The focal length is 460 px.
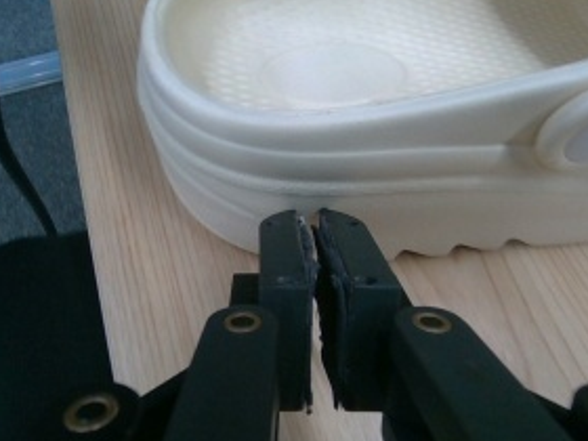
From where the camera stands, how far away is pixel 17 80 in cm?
90.2

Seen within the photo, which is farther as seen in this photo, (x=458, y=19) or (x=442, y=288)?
(x=458, y=19)

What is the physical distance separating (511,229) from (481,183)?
34 mm

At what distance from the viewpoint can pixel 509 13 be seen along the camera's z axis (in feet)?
0.601

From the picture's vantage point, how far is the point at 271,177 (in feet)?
0.319

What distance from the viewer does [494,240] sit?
5.08 inches

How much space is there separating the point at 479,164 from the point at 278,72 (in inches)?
3.75

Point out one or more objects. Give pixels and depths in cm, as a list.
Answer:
- clog (412, 129): 8.5 cm

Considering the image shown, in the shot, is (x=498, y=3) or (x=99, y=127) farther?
(x=498, y=3)

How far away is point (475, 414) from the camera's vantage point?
5.2cm

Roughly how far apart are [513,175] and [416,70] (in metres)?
0.091

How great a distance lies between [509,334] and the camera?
0.127m

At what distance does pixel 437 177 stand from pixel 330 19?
4.18 inches

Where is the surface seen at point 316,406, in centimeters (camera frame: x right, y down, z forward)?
(0.5, 4.7, 11.7)

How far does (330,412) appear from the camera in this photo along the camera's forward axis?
4.56 inches

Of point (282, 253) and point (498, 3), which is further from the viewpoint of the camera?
point (498, 3)

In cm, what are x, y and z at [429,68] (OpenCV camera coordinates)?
(5.0, -5.7, 17.2)

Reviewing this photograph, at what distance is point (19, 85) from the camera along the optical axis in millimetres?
900
